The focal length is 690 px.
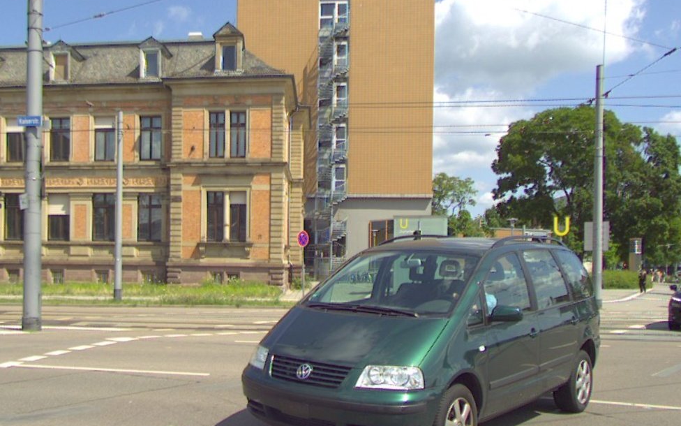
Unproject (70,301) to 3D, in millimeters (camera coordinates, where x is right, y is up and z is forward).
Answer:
(-10740, -3332, 26134)

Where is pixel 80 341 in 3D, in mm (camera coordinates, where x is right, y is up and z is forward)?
(-4734, -2237, 11985)

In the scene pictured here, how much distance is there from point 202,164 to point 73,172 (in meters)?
7.42

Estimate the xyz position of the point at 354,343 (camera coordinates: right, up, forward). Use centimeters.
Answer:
(10, -95, 530)

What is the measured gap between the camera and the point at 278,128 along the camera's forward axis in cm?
3621

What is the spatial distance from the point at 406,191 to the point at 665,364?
174 feet

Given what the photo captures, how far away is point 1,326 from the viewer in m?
15.1

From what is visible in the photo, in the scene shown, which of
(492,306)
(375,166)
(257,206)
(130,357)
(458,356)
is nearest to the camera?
(458,356)

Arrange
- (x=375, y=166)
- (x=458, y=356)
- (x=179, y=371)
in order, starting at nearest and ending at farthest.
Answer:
(x=458, y=356), (x=179, y=371), (x=375, y=166)

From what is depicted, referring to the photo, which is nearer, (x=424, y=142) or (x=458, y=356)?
(x=458, y=356)

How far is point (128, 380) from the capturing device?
815 centimetres

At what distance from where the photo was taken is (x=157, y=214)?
1685 inches

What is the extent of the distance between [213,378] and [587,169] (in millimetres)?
78723

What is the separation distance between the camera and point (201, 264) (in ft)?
116

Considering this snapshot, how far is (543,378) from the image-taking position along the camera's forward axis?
655 centimetres

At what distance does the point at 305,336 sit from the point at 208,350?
19.4 ft

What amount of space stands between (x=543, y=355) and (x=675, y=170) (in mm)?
80384

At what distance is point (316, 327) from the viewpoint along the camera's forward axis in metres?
5.67

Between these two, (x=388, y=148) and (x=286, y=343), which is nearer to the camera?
(x=286, y=343)

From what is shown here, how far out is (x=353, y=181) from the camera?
210 feet

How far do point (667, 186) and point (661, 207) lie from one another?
262 cm

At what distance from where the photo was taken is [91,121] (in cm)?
3674

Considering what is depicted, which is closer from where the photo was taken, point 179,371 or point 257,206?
point 179,371
